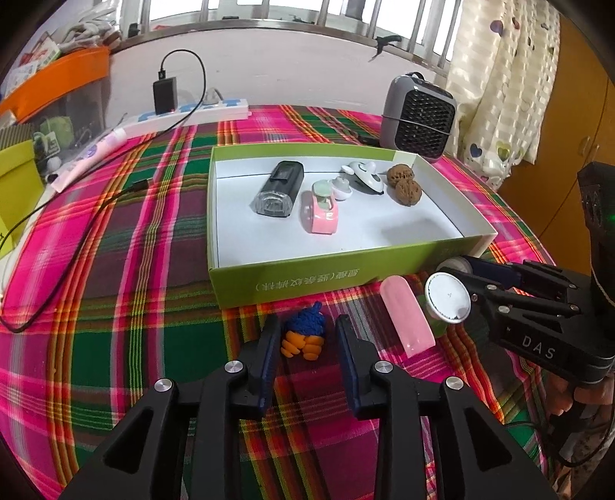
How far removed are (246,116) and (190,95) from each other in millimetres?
220

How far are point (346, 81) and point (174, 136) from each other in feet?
1.487

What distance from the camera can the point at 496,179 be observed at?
63.4 cm

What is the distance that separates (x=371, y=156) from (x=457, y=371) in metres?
0.226

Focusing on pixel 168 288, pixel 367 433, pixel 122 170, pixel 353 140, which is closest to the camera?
pixel 367 433

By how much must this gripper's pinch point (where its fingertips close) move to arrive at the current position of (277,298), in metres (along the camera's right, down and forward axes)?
(-0.017, -0.014, 0.003)

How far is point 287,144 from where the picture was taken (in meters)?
0.206

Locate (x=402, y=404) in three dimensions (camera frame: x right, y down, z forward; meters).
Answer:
(0.029, 0.043, 0.058)

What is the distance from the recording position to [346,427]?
0.314ft

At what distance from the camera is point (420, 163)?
0.251m

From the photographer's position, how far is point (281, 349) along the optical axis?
4.63 inches

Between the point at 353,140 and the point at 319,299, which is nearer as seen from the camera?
the point at 319,299

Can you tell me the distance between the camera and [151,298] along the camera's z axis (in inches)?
4.88

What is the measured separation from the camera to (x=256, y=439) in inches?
3.42

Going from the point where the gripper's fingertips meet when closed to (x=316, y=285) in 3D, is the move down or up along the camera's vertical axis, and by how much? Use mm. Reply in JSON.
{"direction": "up", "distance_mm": 21}

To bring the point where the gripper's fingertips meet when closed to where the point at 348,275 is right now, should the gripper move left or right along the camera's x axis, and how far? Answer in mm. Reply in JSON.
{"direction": "right", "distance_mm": 24}

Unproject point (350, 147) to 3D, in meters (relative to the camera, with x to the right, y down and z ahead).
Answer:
(0.045, -0.120, 0.226)

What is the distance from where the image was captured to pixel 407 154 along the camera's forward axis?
0.249 metres

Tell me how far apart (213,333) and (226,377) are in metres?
0.054

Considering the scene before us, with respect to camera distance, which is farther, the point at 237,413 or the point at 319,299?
the point at 319,299

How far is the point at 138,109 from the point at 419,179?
60.7cm

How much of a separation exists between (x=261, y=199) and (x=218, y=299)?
0.087 m

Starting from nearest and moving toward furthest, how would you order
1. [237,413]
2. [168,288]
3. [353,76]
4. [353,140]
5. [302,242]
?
[237,413] → [168,288] → [302,242] → [353,140] → [353,76]

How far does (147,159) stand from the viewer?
23.4 cm

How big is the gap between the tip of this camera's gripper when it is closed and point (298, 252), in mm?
52

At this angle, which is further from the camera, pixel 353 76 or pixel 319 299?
pixel 353 76

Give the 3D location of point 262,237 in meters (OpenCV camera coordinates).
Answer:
(-0.032, -0.017, 0.167)
